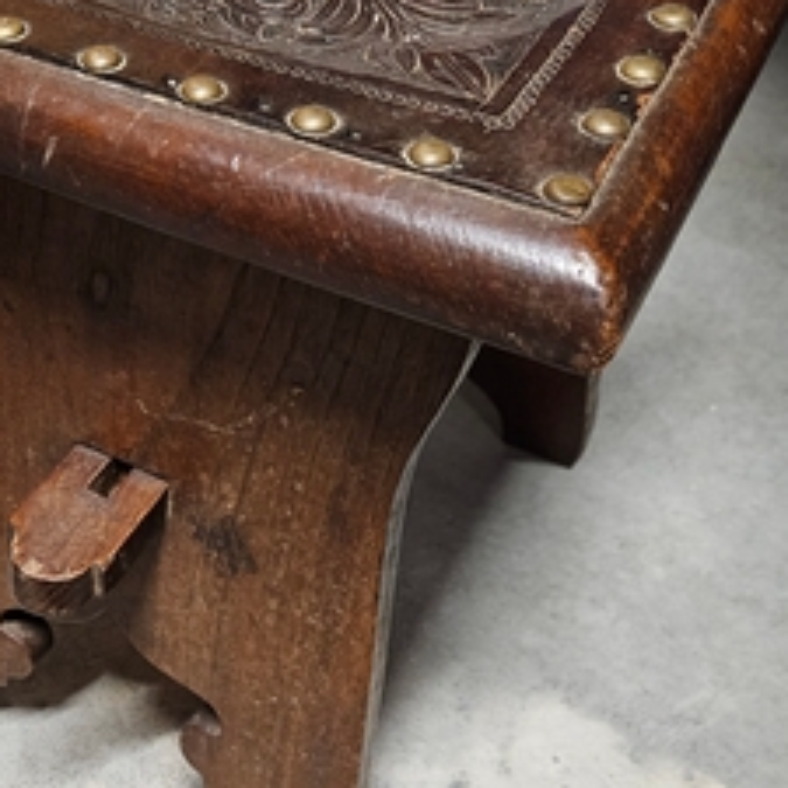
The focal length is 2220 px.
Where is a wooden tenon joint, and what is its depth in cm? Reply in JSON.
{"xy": [82, 534], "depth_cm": 97.5}
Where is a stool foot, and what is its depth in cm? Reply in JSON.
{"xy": [215, 502], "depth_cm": 99.3}
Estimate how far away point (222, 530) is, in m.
1.000
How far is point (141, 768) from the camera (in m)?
1.183
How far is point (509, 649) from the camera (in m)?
1.258
